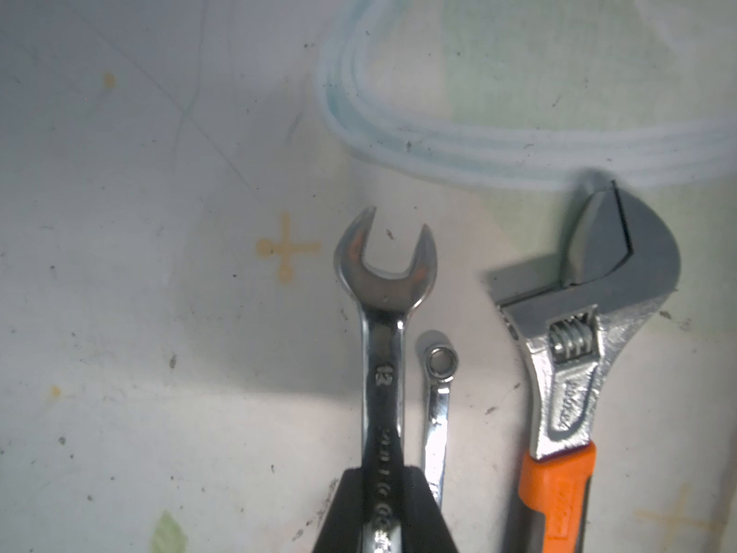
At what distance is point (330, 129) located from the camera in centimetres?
11.2

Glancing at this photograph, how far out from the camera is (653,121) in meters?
0.10

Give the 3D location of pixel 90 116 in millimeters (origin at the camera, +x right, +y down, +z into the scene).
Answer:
(-99, -54, 119)

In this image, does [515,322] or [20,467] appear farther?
[20,467]

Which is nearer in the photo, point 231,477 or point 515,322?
point 515,322

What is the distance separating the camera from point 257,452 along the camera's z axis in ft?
0.42

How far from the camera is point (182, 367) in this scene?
12.7cm

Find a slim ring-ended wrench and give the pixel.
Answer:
[437, 396]

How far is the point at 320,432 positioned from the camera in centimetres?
12.4

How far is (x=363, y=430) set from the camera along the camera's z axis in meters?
0.09

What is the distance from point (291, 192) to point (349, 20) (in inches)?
2.22

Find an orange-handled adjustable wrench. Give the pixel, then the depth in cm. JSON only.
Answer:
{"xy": [585, 359], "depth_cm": 10.1}

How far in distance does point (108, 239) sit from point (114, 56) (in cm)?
6.0

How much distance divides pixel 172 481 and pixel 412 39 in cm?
18.6

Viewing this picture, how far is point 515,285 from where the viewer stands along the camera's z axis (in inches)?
4.40

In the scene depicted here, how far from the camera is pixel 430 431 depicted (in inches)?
4.70

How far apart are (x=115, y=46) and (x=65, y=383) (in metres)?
0.12

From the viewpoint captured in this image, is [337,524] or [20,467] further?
[20,467]

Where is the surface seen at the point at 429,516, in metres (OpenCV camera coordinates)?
(0.014, 0.051, 0.068)
